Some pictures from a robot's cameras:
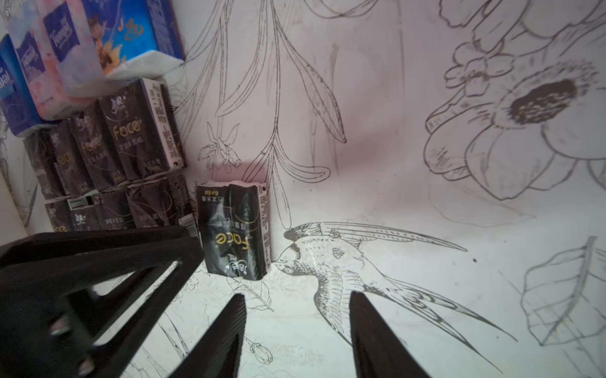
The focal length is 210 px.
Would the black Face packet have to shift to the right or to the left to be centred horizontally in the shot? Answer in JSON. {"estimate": "right"}
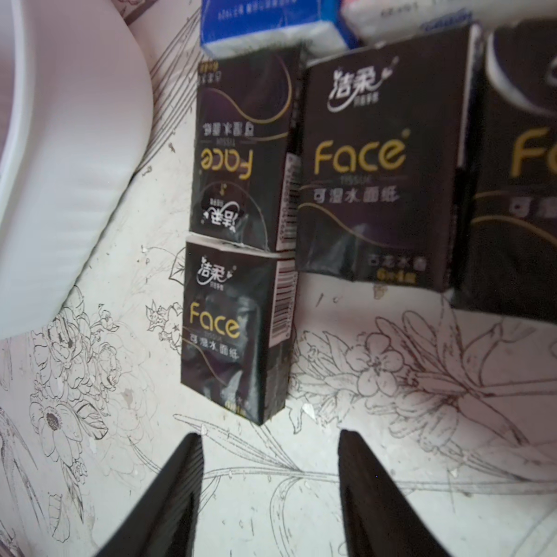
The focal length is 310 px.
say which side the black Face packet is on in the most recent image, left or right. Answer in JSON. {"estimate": "right"}
